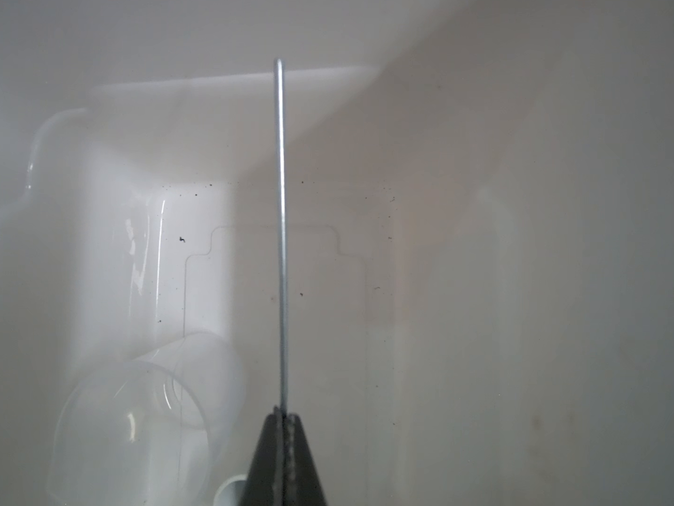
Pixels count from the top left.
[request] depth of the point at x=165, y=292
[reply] approx. 0.228 m
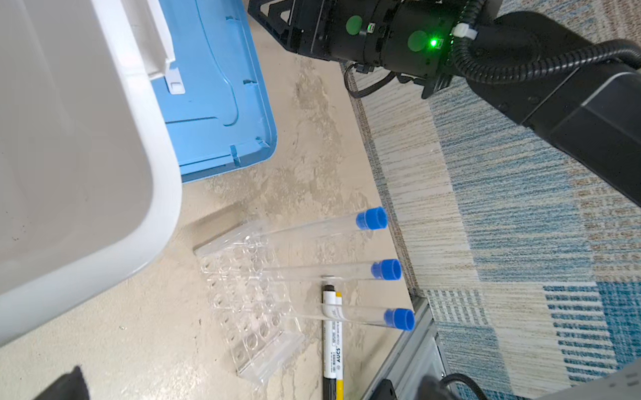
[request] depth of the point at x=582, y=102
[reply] approx. 0.263 m
